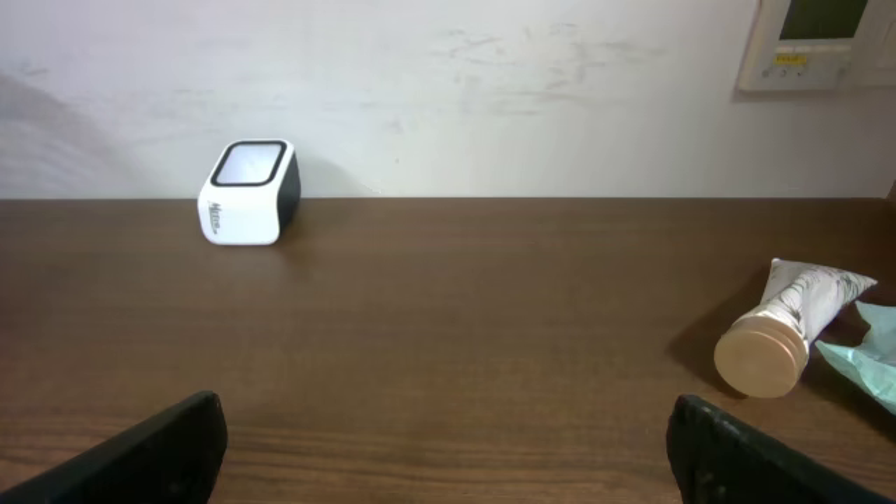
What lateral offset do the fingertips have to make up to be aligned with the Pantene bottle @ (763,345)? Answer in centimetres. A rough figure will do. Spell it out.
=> twenty centimetres right
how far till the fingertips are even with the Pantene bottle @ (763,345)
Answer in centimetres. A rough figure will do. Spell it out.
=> seventeen centimetres
